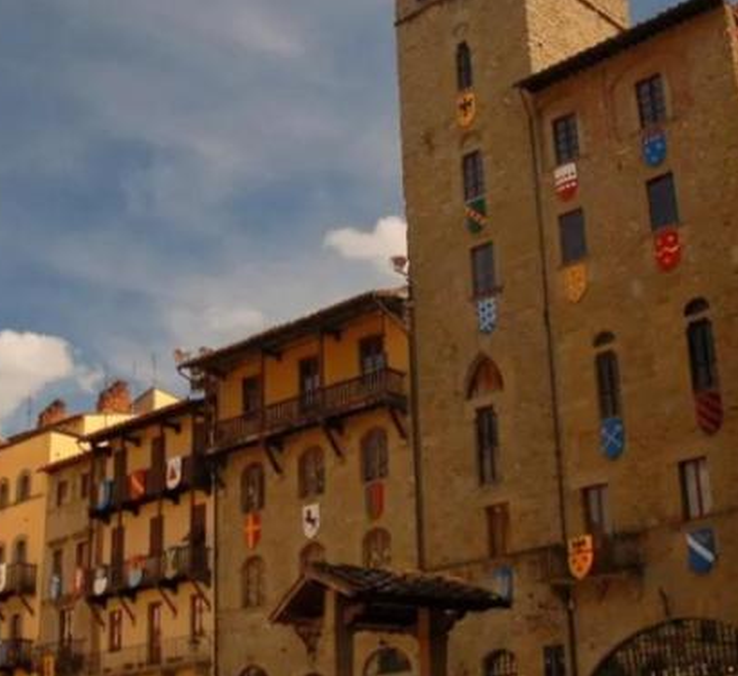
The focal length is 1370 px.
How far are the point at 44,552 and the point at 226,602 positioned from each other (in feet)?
38.3

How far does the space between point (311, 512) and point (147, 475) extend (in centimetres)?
845

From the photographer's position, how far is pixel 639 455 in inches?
1366

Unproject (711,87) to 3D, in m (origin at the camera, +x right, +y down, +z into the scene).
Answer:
(8.99, -6.58, 35.90)

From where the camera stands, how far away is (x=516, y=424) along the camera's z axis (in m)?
37.7

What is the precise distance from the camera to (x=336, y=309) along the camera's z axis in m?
42.3

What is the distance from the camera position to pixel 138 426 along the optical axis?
49.7 meters

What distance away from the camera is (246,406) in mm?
46366

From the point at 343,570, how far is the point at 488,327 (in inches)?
677

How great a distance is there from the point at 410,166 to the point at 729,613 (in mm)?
17596

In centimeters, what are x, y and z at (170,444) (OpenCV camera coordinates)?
(-713, 382, 4909)

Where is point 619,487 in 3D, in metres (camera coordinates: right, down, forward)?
(6.36, 3.80, 34.93)

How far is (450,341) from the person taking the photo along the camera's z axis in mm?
40073

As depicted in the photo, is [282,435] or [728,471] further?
[282,435]

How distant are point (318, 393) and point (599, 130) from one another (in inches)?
467

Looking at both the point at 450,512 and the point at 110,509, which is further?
the point at 110,509

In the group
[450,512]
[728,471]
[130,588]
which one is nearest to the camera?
[728,471]

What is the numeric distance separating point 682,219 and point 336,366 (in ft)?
41.5

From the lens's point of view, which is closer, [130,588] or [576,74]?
[576,74]

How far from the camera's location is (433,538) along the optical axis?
3894 centimetres

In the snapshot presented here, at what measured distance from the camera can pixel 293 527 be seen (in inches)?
1692

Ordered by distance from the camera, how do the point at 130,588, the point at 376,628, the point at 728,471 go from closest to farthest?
the point at 376,628
the point at 728,471
the point at 130,588

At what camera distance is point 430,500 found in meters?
39.4
